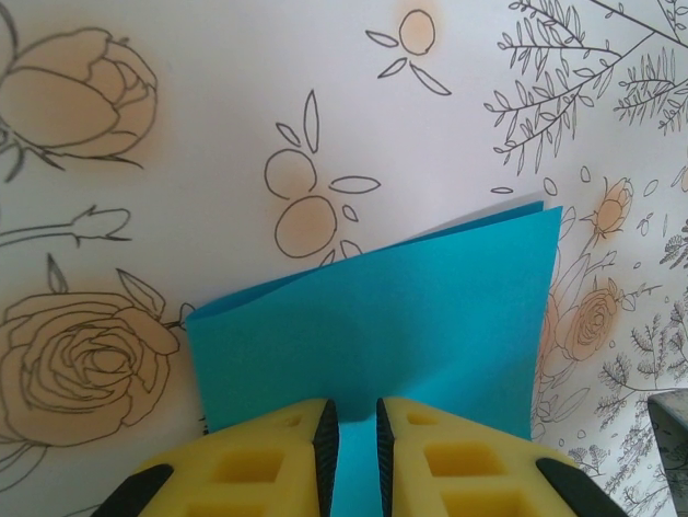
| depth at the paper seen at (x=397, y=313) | 9.5 cm |
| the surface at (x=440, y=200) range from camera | 9.4 cm |
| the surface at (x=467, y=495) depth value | 5.7 cm |
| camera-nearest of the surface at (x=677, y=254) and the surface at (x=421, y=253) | the surface at (x=421, y=253) |
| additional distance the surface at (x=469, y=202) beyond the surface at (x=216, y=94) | 3.3 cm |
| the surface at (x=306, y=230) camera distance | 7.9 cm |
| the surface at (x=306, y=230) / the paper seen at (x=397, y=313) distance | 3.0 cm |
